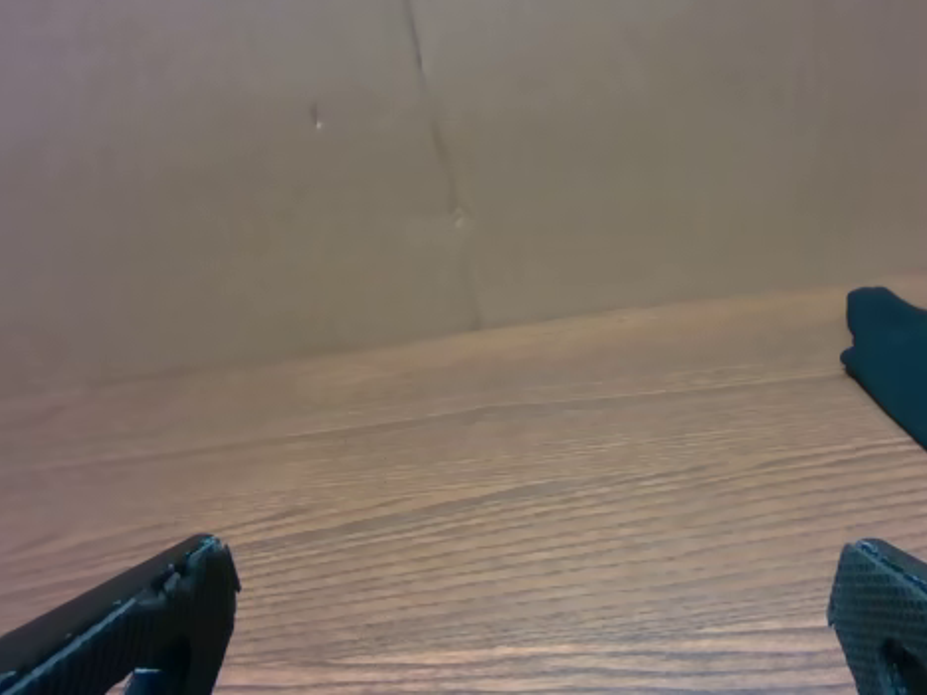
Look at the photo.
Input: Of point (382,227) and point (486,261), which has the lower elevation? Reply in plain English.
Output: Point (486,261) is lower.
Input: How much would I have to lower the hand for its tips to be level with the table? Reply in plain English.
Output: I'd estimate 187 millimetres.
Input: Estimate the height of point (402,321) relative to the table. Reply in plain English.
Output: It's 21 millimetres up.
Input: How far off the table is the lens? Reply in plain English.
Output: It's 258 millimetres up.
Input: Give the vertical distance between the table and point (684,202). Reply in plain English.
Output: Its height is 97 millimetres.
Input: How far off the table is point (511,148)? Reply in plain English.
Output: Its height is 171 millimetres.
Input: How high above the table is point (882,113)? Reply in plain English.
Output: Its height is 149 millimetres.
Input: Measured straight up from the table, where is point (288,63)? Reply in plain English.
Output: Its height is 272 millimetres.
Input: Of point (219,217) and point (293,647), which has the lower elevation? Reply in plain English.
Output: It's point (293,647).
